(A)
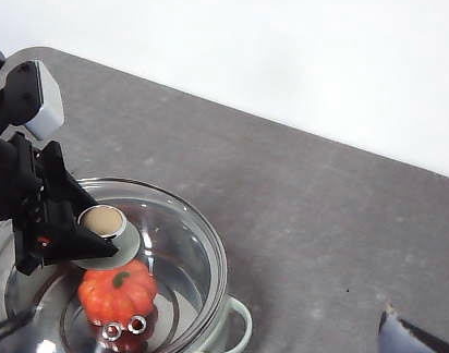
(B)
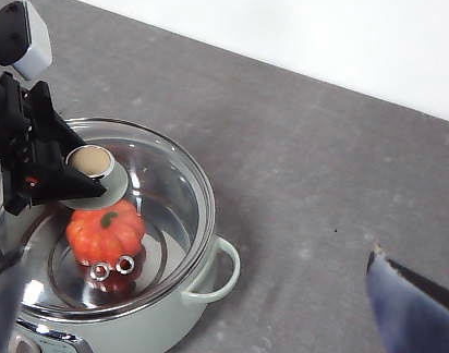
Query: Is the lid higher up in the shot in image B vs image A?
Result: Yes
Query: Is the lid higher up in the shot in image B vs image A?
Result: Yes
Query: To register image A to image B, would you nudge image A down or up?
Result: Up
